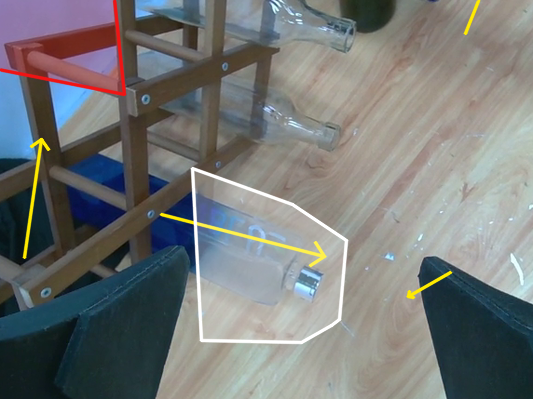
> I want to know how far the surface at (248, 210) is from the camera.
50.5 cm.
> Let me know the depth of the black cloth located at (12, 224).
50.4 cm.
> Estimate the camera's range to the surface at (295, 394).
43.4 cm.
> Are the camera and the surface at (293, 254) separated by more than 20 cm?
Yes.
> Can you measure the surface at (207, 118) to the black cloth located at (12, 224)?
28.5 cm.
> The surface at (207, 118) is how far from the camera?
40.4 cm.
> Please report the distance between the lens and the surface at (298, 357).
44.4 cm.
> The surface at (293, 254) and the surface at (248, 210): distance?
12.7 cm.
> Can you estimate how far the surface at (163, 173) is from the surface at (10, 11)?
25.4 cm.
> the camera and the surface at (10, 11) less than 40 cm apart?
No.
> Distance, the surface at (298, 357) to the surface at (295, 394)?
3.9 cm.
